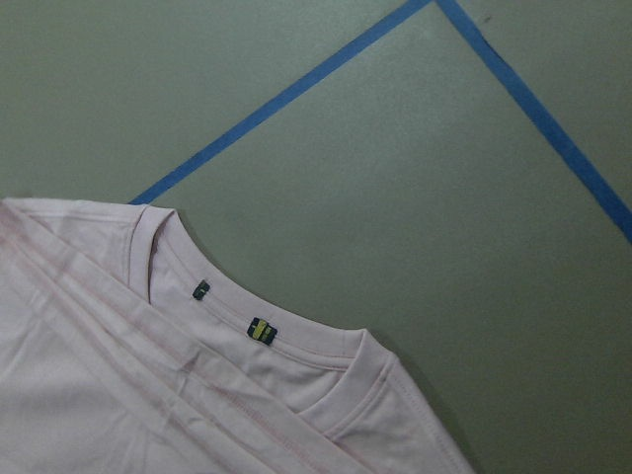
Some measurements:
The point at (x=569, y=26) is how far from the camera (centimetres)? ~26.2 centimetres
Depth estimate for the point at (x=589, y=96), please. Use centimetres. ~25.3 centimetres
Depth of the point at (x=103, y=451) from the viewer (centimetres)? ~29.7 centimetres
